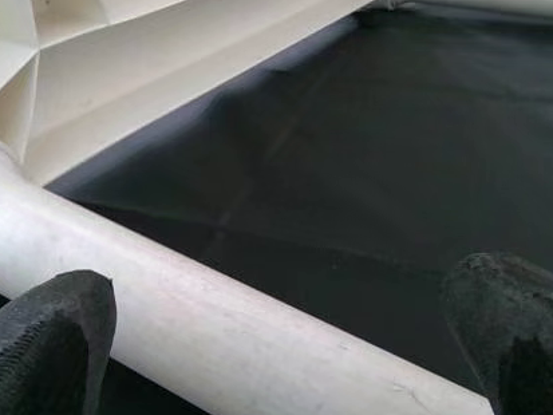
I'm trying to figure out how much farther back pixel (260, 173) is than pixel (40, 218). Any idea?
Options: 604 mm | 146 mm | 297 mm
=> 146 mm
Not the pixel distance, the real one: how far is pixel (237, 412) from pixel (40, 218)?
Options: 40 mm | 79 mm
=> 79 mm
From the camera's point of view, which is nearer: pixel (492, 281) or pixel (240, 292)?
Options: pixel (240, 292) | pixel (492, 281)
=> pixel (492, 281)
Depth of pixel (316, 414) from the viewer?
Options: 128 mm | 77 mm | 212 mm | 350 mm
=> 128 mm
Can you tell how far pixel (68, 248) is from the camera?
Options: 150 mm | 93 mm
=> 150 mm
